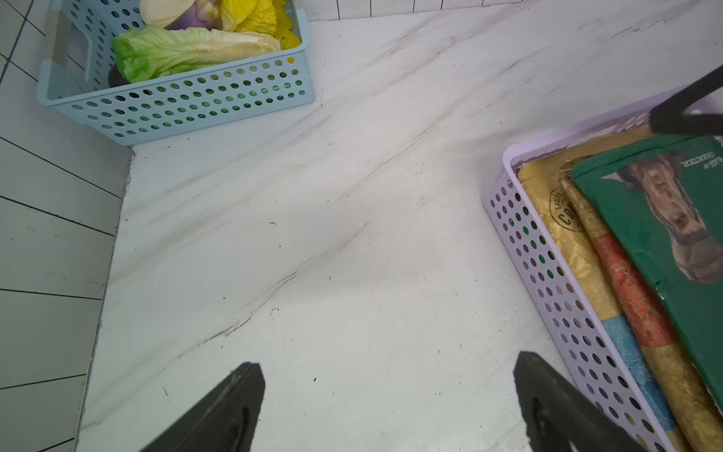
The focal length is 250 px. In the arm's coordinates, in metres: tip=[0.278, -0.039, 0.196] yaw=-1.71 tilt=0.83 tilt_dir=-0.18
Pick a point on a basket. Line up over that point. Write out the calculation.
Basket: pixel (516, 234)
Spot straight below the gripper: (364, 343)
Gap right in the picture ≈ 0.159 m
Gap up in the picture ≈ 0.099 m
Picture right, in the arm's axes = (cos(yaw), sin(yaw)) = (cos(-1.71), sin(-1.71)) = (-0.139, -0.990)
Picture up, in the arm's axes = (-sin(yaw), cos(yaw)) = (0.990, -0.139)
Move = gap right × picture right + gap up × picture up = 0.159 × (-0.139, -0.990) + 0.099 × (0.990, -0.139) = (0.076, -0.171) m
Goal = tip + move = (0.278, -0.039) + (0.076, -0.171) = (0.354, -0.210) m
Length of the move = √(0.076² + (-0.171)²) = 0.187 m
Lined up before moving (within 0.02 m)? 0.187 ≥ 0.02, so no
